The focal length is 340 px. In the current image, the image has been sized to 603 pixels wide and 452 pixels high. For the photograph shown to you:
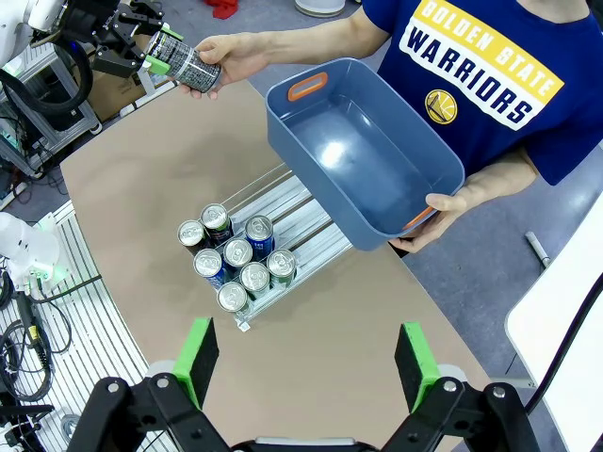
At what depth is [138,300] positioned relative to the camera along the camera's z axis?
0.693 m

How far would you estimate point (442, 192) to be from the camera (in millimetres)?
518

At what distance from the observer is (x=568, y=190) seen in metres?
1.901

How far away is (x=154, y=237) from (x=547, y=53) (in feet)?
2.776

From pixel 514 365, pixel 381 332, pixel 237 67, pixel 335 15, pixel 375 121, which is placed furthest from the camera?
pixel 335 15

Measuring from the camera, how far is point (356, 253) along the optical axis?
2.470 ft

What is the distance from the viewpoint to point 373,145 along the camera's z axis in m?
0.563

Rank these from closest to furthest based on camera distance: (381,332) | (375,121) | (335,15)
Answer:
(375,121) → (381,332) → (335,15)

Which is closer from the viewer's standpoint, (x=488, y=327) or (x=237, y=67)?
(x=237, y=67)

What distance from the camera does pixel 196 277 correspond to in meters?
0.719

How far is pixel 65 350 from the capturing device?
757 millimetres

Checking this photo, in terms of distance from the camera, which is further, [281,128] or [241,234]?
[241,234]

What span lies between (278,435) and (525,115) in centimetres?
75.0

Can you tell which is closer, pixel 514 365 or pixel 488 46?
pixel 488 46

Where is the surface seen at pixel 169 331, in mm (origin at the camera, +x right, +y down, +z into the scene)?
(-287, 213, 676)

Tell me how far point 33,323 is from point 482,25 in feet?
4.081

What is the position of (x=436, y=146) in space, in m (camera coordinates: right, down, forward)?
(0.210, -0.135, 0.487)

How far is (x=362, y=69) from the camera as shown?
50.7 cm

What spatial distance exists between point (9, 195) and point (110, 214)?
1707mm

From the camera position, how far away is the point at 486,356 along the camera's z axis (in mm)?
1566

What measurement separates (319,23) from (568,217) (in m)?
2.262

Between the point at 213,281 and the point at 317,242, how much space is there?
9.87 inches

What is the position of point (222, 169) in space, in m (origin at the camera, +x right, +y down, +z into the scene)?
(-0.193, -0.156, 0.807)
